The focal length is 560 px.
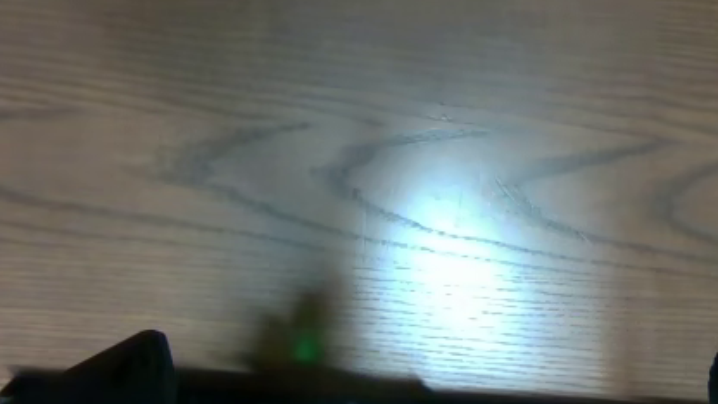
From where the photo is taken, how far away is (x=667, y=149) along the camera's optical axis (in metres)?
0.322

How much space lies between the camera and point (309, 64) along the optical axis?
0.330 metres

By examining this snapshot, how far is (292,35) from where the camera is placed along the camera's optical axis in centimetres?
32.5

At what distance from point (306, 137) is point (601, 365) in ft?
0.861

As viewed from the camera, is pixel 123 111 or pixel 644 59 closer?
pixel 644 59

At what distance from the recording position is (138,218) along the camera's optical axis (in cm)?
38.5

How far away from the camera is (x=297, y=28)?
32.3cm

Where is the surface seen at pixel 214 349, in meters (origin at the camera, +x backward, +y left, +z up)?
(-0.421, 0.099, -0.103)

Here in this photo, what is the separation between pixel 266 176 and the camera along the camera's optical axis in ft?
1.189

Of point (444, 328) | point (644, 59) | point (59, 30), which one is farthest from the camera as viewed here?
point (444, 328)

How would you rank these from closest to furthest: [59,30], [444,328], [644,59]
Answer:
1. [644,59]
2. [59,30]
3. [444,328]

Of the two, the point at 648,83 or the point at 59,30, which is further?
the point at 59,30

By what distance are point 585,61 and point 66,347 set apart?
0.404 m

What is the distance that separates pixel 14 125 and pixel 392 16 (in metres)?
0.240

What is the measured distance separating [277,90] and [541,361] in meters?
0.260

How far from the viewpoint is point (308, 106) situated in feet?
1.117

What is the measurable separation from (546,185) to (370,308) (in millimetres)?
146

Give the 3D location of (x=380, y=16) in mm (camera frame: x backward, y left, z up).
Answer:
(-314, -13, 106)

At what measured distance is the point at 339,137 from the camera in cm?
34.6

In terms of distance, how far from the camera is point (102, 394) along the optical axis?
0.279 feet

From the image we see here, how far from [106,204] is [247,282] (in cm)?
10.2

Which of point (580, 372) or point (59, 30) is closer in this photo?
point (59, 30)

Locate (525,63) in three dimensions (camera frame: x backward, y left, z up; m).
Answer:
(-0.313, -0.097, 0.081)
